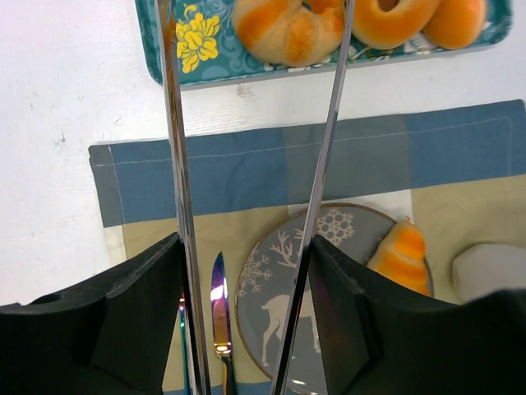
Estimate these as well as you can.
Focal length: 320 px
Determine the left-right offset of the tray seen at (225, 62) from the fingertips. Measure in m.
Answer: left by 0.031 m
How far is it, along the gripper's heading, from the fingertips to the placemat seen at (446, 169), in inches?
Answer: about 6.6 in
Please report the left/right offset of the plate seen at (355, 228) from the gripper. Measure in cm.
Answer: right by 10.6 cm
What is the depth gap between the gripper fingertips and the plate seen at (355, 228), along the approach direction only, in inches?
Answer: about 4.5 in
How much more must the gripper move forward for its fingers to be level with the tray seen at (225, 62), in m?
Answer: about 0.234 m
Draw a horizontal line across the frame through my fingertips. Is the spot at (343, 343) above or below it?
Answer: below
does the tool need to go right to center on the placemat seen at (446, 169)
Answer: yes
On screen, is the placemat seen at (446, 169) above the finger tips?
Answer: yes
